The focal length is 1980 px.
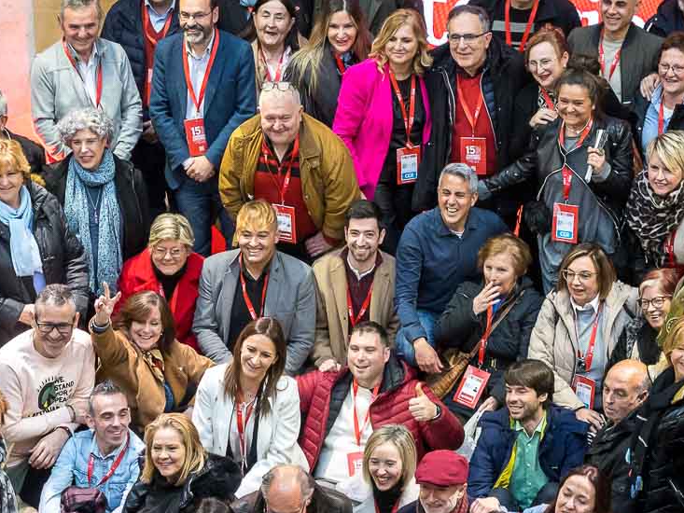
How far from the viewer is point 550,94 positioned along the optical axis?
914cm

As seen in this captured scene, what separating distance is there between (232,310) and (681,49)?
7.57 ft

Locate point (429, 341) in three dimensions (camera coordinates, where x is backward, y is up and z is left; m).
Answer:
(-8.80, -0.38, -0.39)

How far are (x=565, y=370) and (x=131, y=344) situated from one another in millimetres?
1922

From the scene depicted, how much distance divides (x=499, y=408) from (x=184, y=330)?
1647 mm

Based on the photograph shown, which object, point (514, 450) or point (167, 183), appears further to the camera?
point (167, 183)

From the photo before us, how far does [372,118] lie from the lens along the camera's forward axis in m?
9.23

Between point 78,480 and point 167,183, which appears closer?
point 78,480

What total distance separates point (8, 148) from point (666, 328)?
3.09 m

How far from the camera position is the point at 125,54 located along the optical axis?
381 inches

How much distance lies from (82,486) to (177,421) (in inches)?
27.9

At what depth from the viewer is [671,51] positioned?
884 cm

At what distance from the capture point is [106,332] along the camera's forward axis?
869 centimetres

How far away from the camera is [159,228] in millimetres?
8948

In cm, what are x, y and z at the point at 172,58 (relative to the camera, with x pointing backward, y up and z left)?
(-956, 95, 81)

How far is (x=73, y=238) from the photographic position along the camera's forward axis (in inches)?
362

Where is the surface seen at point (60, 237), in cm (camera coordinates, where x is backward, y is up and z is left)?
(-916, 9, 130)

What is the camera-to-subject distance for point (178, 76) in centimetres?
957

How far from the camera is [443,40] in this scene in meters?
11.6

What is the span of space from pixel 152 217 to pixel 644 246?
2.55m
